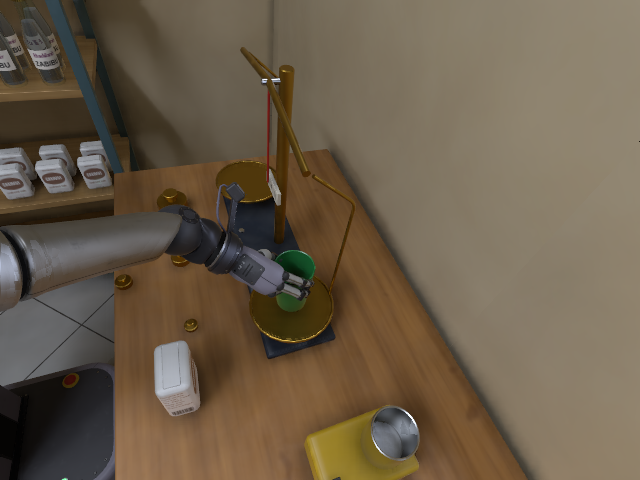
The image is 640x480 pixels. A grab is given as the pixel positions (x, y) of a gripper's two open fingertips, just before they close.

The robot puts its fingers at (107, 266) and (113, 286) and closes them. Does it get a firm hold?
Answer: No

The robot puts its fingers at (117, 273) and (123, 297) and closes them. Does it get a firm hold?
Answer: Yes

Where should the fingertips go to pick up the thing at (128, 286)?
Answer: [[106, 291], [141, 276]]

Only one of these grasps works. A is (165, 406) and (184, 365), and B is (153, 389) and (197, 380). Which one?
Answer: B

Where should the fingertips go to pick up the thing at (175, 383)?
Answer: [[150, 379], [199, 366]]

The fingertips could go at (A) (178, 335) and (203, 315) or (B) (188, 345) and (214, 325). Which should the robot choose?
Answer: A

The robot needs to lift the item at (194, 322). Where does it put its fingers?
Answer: [[180, 341], [202, 311]]

